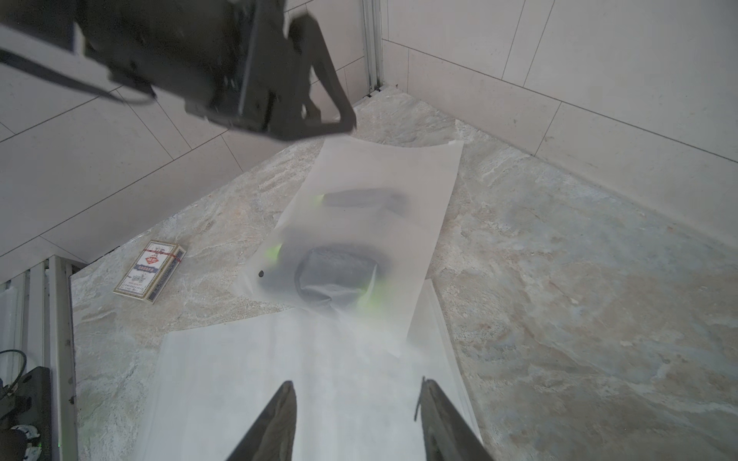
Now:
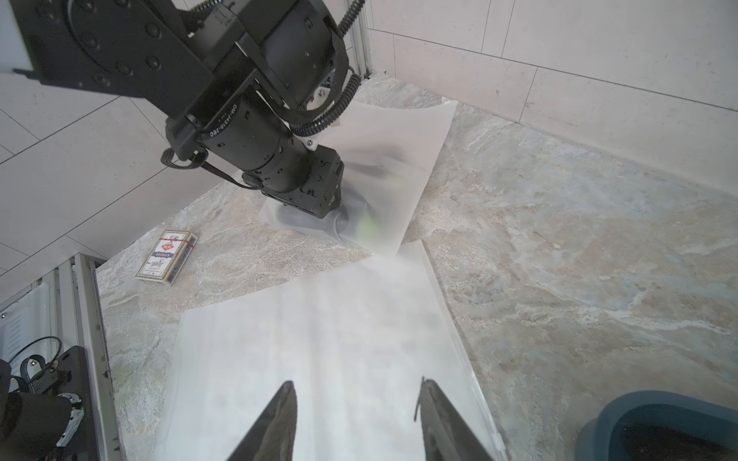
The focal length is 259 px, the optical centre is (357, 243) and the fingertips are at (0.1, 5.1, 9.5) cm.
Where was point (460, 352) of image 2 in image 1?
[468, 417]
